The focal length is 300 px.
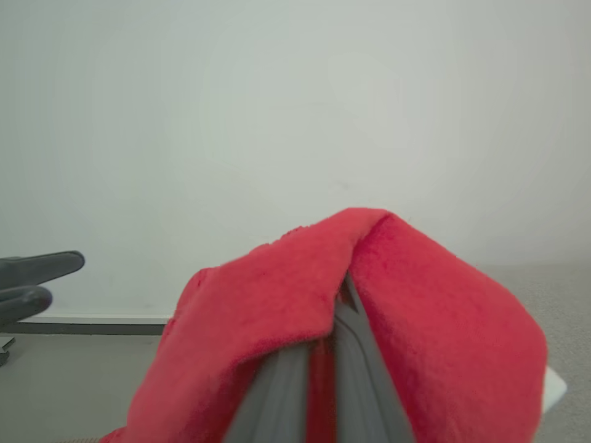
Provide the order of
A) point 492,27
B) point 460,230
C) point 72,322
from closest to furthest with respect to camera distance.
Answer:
point 492,27 < point 460,230 < point 72,322

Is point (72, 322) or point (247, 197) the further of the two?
point (72, 322)

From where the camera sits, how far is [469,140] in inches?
25.05

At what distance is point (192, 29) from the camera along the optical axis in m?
0.628

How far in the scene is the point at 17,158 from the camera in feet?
2.460

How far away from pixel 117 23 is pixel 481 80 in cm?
73.3

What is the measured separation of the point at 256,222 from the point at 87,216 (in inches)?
16.30

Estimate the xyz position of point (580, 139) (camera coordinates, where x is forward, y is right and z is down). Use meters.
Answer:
(0.603, 0.631, -0.185)

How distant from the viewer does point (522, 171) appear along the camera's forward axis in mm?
642

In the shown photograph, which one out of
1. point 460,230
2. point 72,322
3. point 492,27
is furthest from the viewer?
point 72,322

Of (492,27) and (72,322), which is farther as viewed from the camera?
(72,322)

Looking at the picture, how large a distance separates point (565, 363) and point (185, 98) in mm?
761

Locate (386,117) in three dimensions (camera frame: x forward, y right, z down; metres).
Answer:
(0.642, 0.194, -0.221)

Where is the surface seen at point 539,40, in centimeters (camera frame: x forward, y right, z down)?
(55.9, 48.1, -36.2)

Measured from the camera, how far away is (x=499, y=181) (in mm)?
656

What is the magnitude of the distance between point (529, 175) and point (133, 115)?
0.891 m

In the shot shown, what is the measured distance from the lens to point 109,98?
0.687 m

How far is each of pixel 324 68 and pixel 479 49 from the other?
0.311m

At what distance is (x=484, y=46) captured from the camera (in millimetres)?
576

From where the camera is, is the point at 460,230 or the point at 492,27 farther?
the point at 460,230

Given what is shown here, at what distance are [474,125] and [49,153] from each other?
95.1 centimetres

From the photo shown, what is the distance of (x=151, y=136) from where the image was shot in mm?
705

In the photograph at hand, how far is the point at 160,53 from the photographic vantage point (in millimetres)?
648
